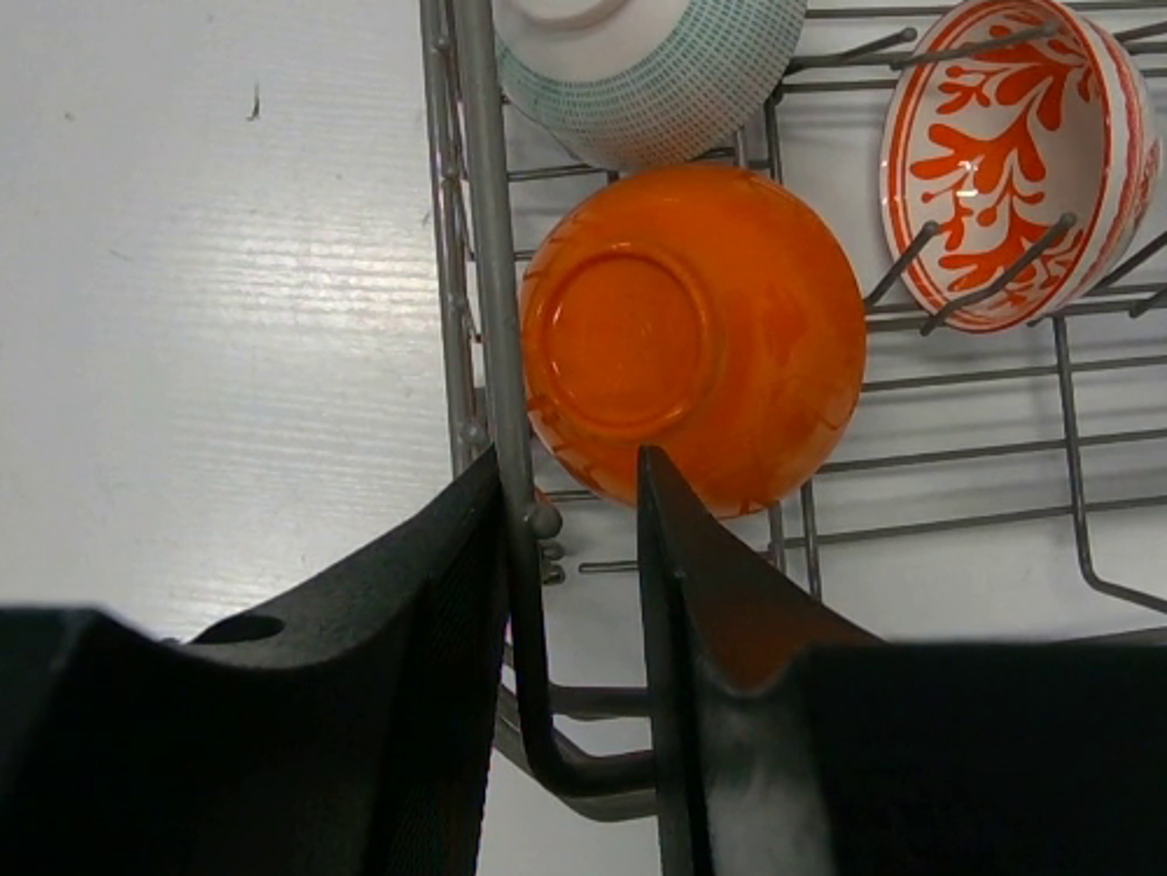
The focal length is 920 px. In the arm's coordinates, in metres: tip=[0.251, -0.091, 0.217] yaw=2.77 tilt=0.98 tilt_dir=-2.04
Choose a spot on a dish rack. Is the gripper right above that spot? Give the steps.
Dish rack: at (1074, 475)
Where the gripper would land: (537, 452)
Offset right in the image ≈ 0.219 m
Offset up in the image ≈ -0.009 m
Image right, in the arm's axes = (cos(yaw), sin(yaw)) = (cos(2.77), sin(2.77)) = (-0.932, 0.363)
Image up, in the arm's axes = (-sin(yaw), cos(yaw)) = (-0.363, -0.932)
Move = offset right × image right + offset up × image up = 0.219 × (-0.932, 0.363) + (-0.009) × (-0.363, -0.932) = (-0.201, 0.088) m
New position = tip + move = (0.251, -0.091) + (-0.201, 0.088) = (0.050, -0.003) m
Length of the move = √((-0.201)² + 0.088²) = 0.219 m
Lined up (within 0.02 m)? 0.219 ≥ 0.02, so no
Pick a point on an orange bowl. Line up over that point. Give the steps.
Orange bowl: at (692, 302)
Where the gripper would land: (537, 452)
Offset right in the image ≈ 0.038 m
Offset up in the image ≈ 0.040 m
Image right, in the arm's axes = (cos(yaw), sin(yaw)) = (cos(2.77), sin(2.77)) = (-0.932, 0.363)
Image up, in the arm's axes = (-sin(yaw), cos(yaw)) = (-0.363, -0.932)
Move = offset right × image right + offset up × image up = 0.038 × (-0.932, 0.363) + 0.040 × (-0.363, -0.932) = (-0.050, -0.023) m
New position = tip + move = (0.251, -0.091) + (-0.050, -0.023) = (0.201, -0.114) m
Length of the move = √((-0.050)² + (-0.023)²) = 0.055 m
Lined up already (within 0.02 m)? 0.055 ≥ 0.02, so no
